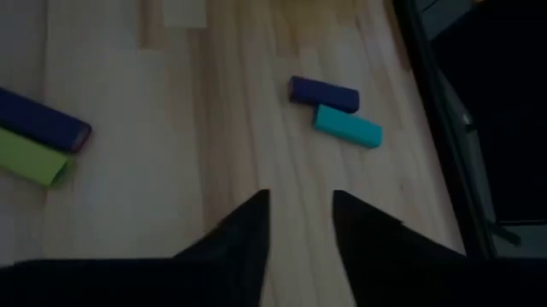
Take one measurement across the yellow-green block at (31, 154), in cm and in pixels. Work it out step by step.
True span ≈ 2.4 cm
Opposite edges: (23, 176), (36, 143)
Span in pixels = √((36 − 23)² + (176 − 143)²) = 35 px
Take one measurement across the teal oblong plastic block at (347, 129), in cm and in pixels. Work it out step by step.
True span ≈ 2.6 cm
Opposite edges: (344, 139), (352, 116)
Span in pixels = √((352 − 344)² + (139 − 116)²) = 24 px
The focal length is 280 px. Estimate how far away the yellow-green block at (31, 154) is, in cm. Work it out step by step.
Depth = focal length × true span ÷ span in pixels = 280 × 2.4 ÷ 35 = 19.2 cm
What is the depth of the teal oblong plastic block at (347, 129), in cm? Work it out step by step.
Depth = focal length × true span ÷ span in pixels = 280 × 2.6 ÷ 24 = 30.3 cm
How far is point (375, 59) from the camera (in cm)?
33.7
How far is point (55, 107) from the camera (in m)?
0.22
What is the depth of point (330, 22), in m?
0.33
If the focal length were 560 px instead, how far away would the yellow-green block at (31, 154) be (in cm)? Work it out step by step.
Depth = focal length × true span ÷ span in pixels = 560 × 2.4 ÷ 35 = 38.4 cm
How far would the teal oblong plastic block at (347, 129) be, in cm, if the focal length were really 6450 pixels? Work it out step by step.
Depth = focal length × true span ÷ span in pixels = 6450 × 2.6 ÷ 24 = 698.8 cm
